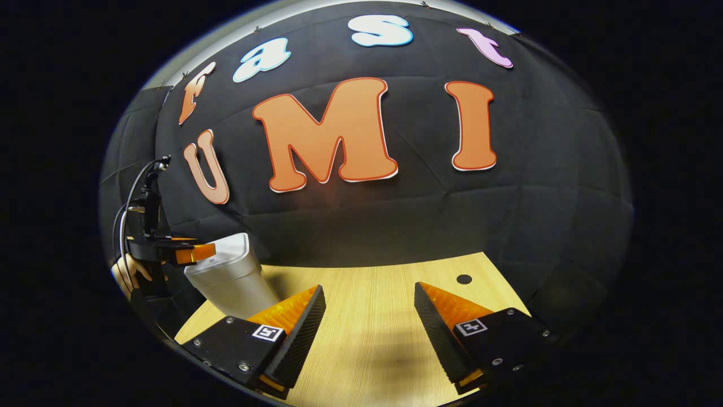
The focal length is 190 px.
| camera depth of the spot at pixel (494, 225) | 51.5 cm. |
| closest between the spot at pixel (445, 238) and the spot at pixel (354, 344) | The spot at pixel (354, 344). |
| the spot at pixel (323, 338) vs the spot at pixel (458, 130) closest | The spot at pixel (323, 338). |
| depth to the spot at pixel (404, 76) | 33.5 cm. |
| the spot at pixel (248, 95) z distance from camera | 34.5 cm. |
